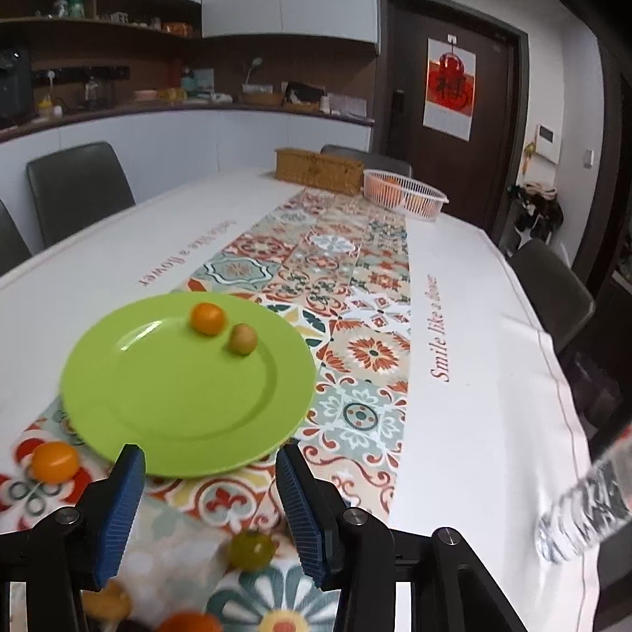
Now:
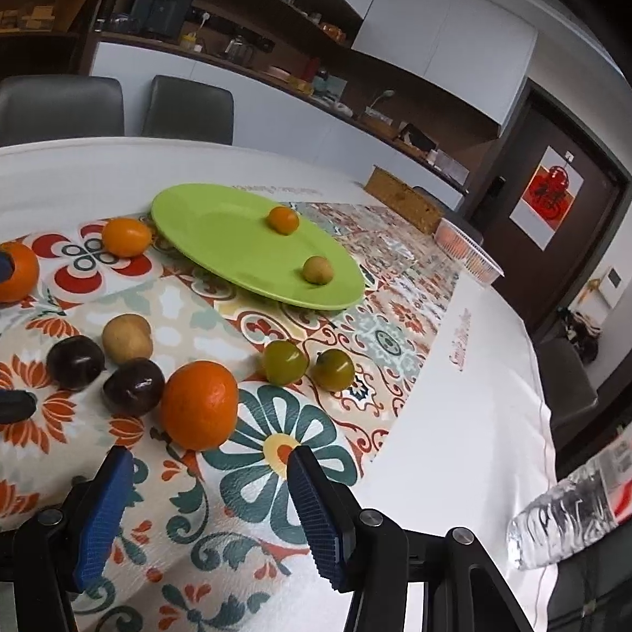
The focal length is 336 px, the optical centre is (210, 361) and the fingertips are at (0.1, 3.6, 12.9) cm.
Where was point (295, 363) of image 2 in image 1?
[262, 550]
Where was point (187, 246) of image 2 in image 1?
[114, 434]
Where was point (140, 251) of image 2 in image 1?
[75, 468]
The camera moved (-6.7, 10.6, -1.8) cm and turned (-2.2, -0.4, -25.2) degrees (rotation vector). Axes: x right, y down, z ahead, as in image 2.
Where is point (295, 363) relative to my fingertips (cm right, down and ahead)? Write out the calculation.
Same point in image 1: (262, 550)
Lens distortion: too large to triangulate
Depth ≈ 18.9 cm
Right of the camera = (x - centre x) × depth / focal length = (295 - 210) × 18.9 / 336 = 4.8 cm
Down from the camera = (y - centre y) × depth / focal length = (363 - 361) × 18.9 / 336 = 0.1 cm
From the fingertips = (right, down, depth) - fingertips = (4.8, 0.1, 18.9) - (0.1, 3.6, 12.9) = (4.7, -3.5, 6.0) cm
Would the fingertips close on that exact spot? no
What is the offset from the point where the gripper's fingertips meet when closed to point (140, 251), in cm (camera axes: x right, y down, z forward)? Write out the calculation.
Same point in image 1: (75, 468)
Lens distortion: too large to triangulate
Depth ≈ 23.8 cm
Right of the camera ≈ -5.3 cm
Down from the camera ≈ -8.3 cm
From the fingertips = (right, down, depth) - fingertips = (-5.3, -8.3, 23.8) - (0.1, 3.6, 12.9) = (-5.4, -11.9, 10.9) cm
Would the fingertips close on that exact spot? no
